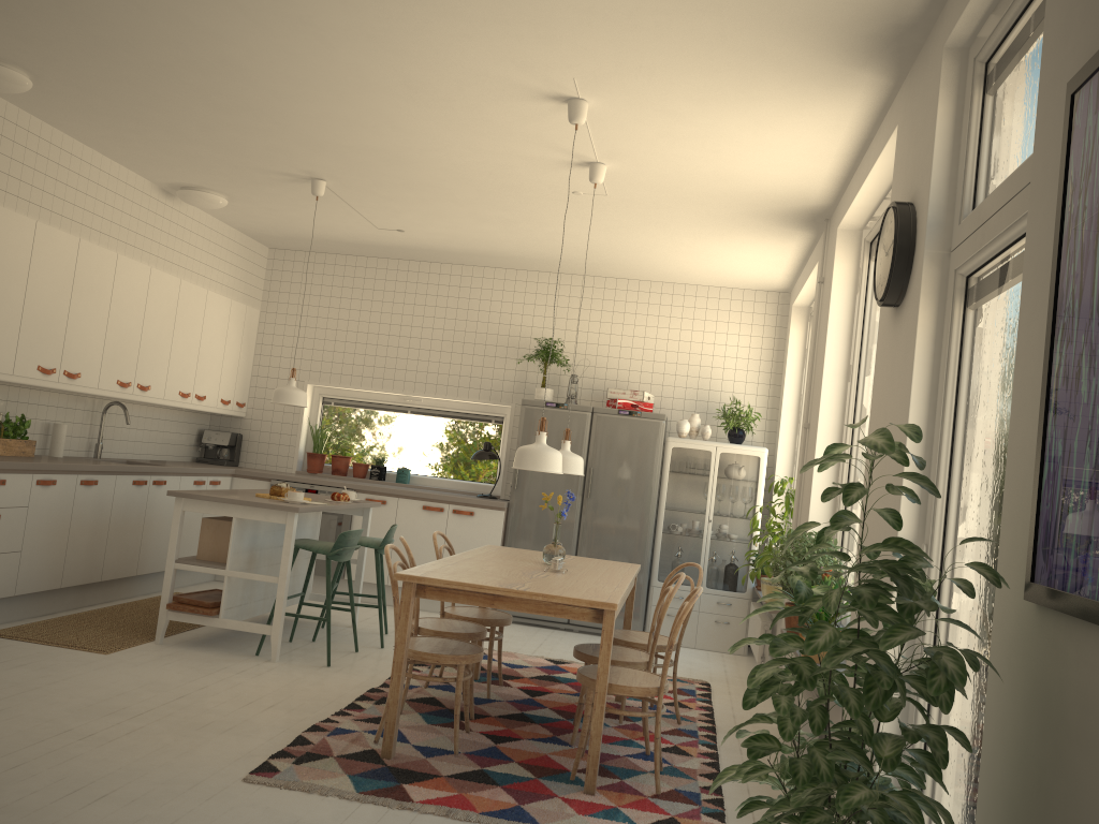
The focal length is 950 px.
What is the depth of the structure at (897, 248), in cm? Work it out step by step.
Opposite edges: (903, 202), (887, 306)
Physical span ≈ 37.1 cm
Span in pixels = √((903 − 887)² + (306 − 202)²) = 105 px
Distance from the camera = focal length × physical span / span in pixels = 950 × 37.1 / 105 = 335.7 cm
